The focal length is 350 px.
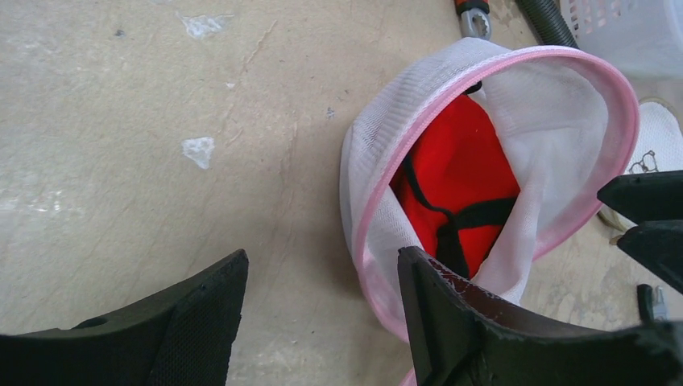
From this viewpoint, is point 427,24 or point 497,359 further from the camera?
point 427,24

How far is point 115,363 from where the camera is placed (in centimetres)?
6.2

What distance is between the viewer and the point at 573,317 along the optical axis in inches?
14.10

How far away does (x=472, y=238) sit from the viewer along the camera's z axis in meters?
0.21

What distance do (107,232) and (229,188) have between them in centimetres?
6.0

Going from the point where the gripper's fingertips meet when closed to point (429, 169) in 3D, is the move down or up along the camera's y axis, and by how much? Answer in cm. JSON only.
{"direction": "up", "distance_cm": 3.7}

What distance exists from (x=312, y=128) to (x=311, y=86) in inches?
1.07

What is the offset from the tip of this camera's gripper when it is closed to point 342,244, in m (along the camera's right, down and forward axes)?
(0.005, 0.006, 0.074)

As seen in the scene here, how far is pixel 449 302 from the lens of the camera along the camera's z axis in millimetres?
96

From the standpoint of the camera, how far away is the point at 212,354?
0.351 ft

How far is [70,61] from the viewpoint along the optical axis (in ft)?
0.51

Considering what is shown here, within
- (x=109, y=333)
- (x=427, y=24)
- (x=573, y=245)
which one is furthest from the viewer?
(x=573, y=245)

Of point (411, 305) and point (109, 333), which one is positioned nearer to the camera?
point (109, 333)

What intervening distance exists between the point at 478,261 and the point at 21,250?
0.23 m

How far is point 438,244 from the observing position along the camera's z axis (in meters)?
0.20

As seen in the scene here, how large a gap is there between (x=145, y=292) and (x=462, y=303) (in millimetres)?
148

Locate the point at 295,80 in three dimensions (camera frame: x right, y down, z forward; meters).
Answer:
(-0.032, -0.072, 0.215)

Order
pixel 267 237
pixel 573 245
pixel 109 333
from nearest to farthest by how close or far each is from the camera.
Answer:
pixel 109 333
pixel 267 237
pixel 573 245

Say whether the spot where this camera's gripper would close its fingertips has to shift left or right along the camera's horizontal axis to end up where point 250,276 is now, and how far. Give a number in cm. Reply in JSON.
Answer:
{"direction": "left", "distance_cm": 4.5}

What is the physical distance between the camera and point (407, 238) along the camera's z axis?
148 millimetres

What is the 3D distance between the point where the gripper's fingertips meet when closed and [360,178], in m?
0.04

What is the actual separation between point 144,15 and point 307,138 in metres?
0.10

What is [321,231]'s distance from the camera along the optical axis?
0.708ft

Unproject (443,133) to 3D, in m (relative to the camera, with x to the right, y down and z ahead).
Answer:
(0.044, -0.029, 0.158)

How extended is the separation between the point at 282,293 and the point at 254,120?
0.10 m

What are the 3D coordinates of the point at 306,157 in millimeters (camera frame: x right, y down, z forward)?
(-25, -24, 214)

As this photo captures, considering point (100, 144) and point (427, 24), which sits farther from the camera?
point (427, 24)
